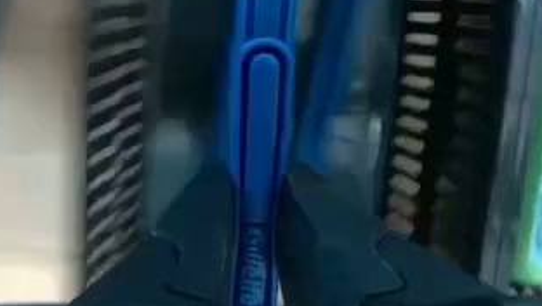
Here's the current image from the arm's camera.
What depth does the camera see the point at (152,143) at?
=> 7.5in
How far away does the point at (541,226) sit from the point where this was shot?
=> 7.5in
Taking depth into account, what's the distance between the point at (87,197) and the point at (49,122)?
=> 1.7in
How far does the point at (251,99) sit from the point at (152,143)?
=> 4.1in
